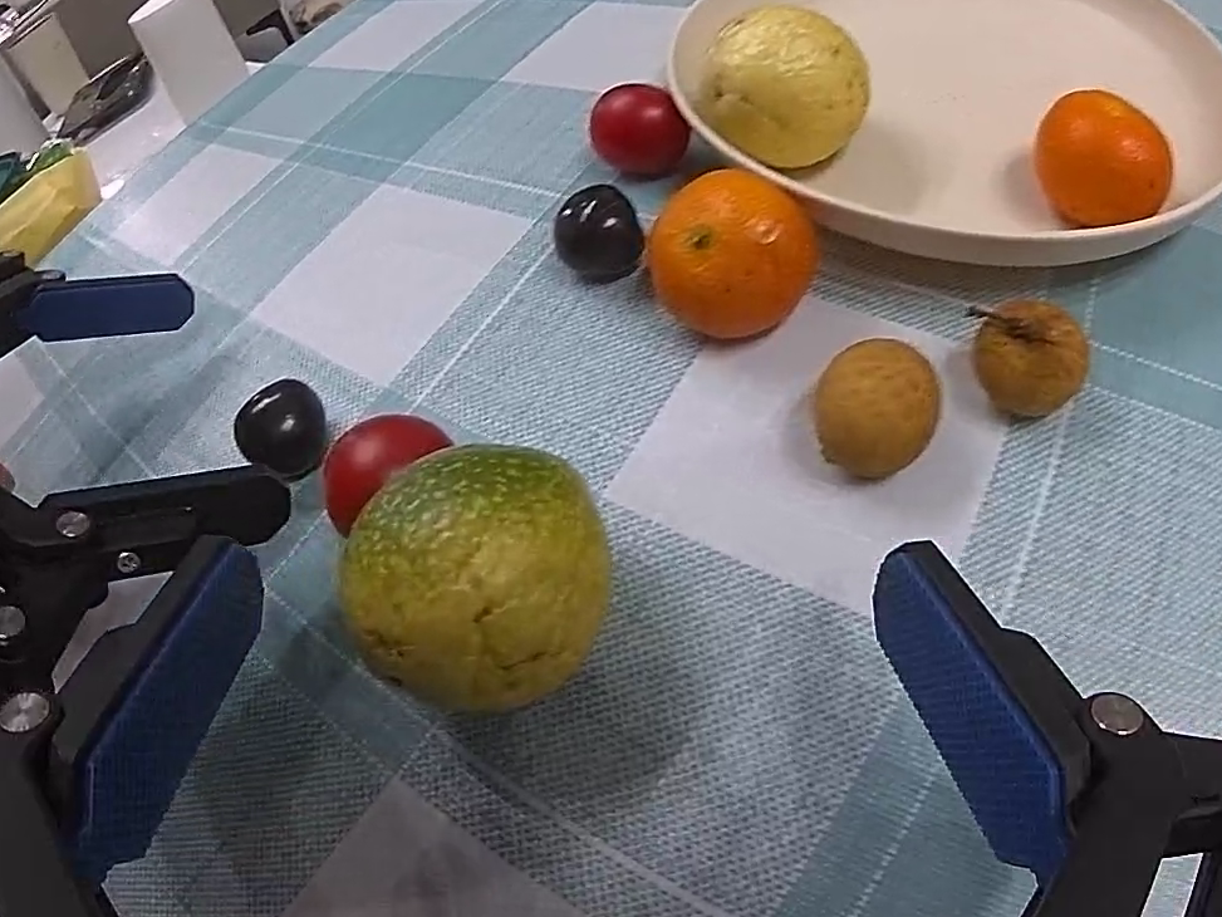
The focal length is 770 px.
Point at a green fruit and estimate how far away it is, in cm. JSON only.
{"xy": [477, 569], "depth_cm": 11.6}
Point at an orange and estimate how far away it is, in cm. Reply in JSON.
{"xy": [729, 240], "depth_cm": 16.7}
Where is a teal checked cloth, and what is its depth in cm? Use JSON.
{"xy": [715, 876], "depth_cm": 11.0}
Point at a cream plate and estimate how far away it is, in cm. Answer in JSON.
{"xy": [972, 30], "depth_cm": 24.7}
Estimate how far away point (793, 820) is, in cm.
11.3
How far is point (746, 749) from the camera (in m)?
0.125
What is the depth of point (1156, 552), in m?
0.120
